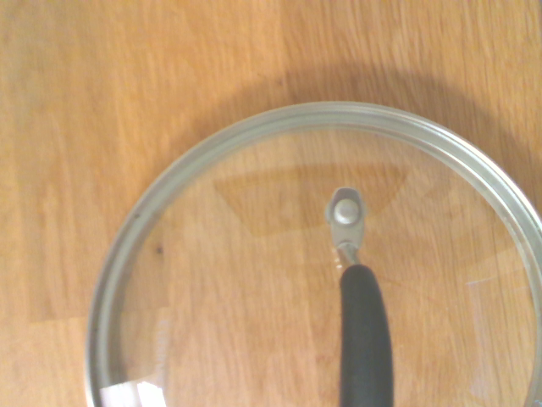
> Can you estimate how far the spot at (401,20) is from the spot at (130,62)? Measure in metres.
Somewhere around 0.114 m.
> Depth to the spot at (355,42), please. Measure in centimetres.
I'd say 21.7 cm.
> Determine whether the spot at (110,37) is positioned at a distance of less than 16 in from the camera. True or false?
True
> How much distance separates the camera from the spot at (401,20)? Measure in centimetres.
Somewhere near 21.9 cm.
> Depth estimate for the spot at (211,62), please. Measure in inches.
8.3 in, roughly.
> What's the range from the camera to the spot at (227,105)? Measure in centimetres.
It's about 21.4 cm away.
